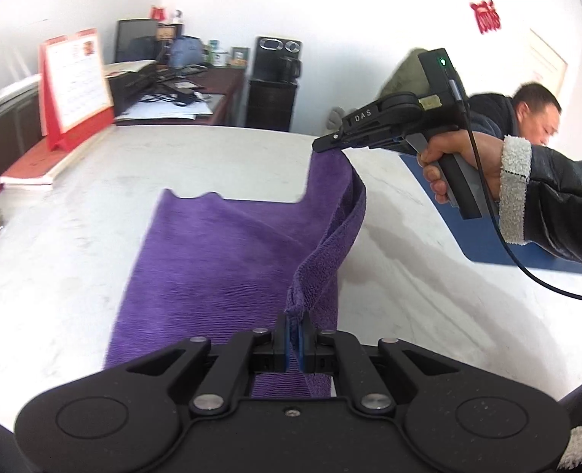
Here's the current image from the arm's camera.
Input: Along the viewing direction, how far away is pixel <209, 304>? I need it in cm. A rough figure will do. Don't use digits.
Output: twenty-eight centimetres
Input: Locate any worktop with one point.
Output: <420, 295>
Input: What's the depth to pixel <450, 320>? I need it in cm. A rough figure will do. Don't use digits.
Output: thirty-one centimetres
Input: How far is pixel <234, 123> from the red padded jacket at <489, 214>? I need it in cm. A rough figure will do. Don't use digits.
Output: no red padded jacket visible
